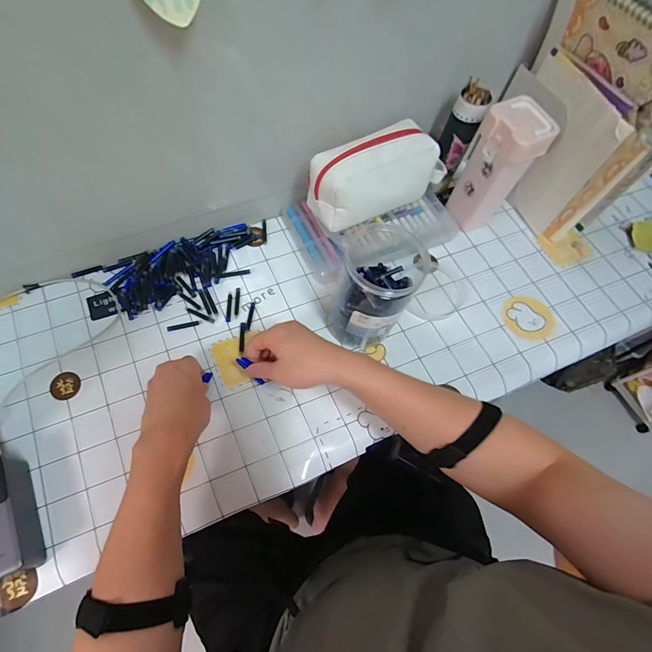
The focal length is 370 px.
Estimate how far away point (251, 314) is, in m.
0.555
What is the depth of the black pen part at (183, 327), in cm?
54.5
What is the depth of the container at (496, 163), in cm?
56.9
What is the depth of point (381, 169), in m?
0.495
